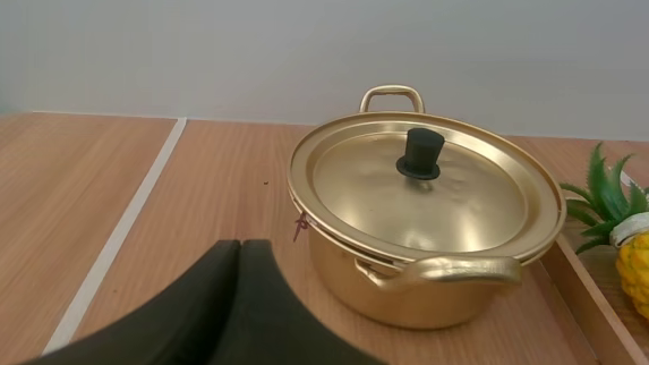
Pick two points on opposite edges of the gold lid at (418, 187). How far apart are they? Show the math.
Actual size ≈ 16.6 cm
Endpoints: (313, 130), (539, 254)
Size in pixels = √((539 − 313)² + (254 − 130)²) = 258 px
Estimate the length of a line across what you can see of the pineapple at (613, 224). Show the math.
Actual size ≈ 10.3 cm
Endpoints: (595, 147), (631, 298)
Size in pixels = √((631 − 595)² + (298 − 147)²) = 155 px
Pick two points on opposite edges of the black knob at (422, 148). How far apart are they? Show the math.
Actual size ≈ 3.1 cm
Endpoints: (415, 177), (427, 129)
Size in pixels = √((427 − 415)² + (177 − 129)²) = 49 px
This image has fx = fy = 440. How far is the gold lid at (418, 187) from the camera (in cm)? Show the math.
Distance = focal length × actual size / size in pixels = 440 × 16.6 / 258 = 28.3 cm
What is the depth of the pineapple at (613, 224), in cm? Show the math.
Distance = focal length × actual size / size in pixels = 440 × 10.3 / 155 = 29.2 cm
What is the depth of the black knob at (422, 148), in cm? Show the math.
Distance = focal length × actual size / size in pixels = 440 × 3.1 / 49 = 27.8 cm
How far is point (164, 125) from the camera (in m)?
0.48
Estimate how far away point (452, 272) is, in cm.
19.0
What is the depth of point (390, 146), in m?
0.32
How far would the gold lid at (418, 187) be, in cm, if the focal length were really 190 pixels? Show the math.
Distance = focal length × actual size / size in pixels = 190 × 16.6 / 258 = 12.2 cm
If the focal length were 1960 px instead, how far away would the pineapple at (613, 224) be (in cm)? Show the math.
Distance = focal length × actual size / size in pixels = 1960 × 10.3 / 155 = 130.2 cm
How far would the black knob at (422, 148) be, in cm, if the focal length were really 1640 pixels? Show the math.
Distance = focal length × actual size / size in pixels = 1640 × 3.1 / 49 = 103.8 cm
